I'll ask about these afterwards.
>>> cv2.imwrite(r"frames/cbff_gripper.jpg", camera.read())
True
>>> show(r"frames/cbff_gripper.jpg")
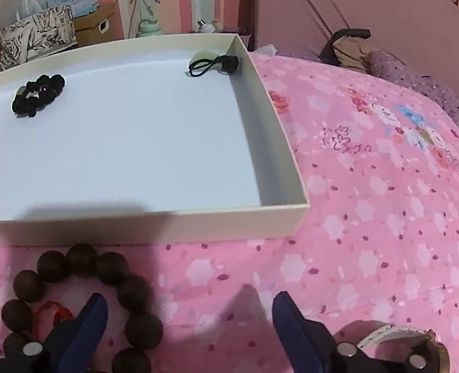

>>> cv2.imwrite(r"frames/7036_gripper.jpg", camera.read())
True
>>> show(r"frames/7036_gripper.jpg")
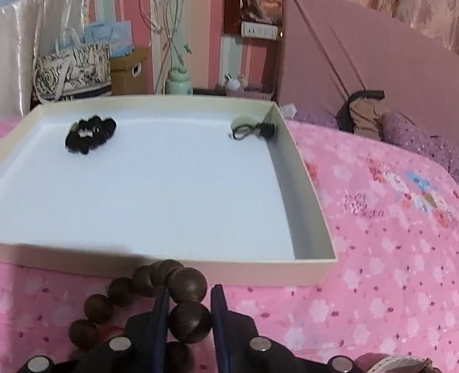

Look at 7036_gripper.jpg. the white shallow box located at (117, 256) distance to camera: 15 cm.
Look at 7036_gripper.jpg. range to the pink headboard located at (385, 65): 96 cm.
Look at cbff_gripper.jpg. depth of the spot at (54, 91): 23 cm.
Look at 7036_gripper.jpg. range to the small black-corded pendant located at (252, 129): 33 cm.
